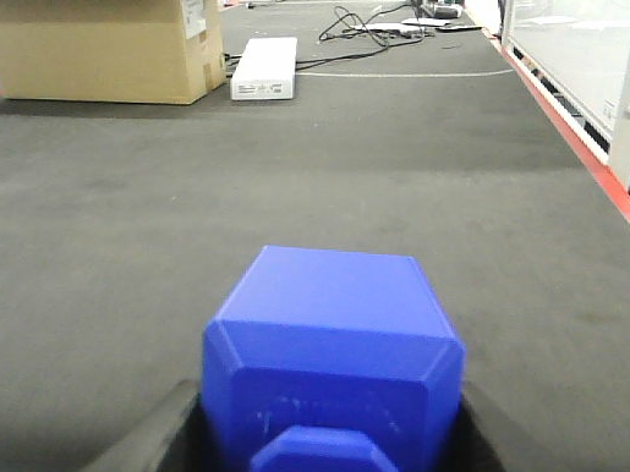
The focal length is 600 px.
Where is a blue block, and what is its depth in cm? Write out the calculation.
Pixel: (327, 339)
Opposite edges: (201, 391), (455, 414)
Span in pixels = √((455 - 201)² + (414 - 391)²) = 255 px
True span ≈ 4.5 cm
Distance from the camera = focal length × true span / span in pixels = 600 × 4.5 / 255 = 10.6 cm
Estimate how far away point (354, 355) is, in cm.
10.2
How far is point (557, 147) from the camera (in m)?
1.037
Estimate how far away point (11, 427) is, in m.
0.484
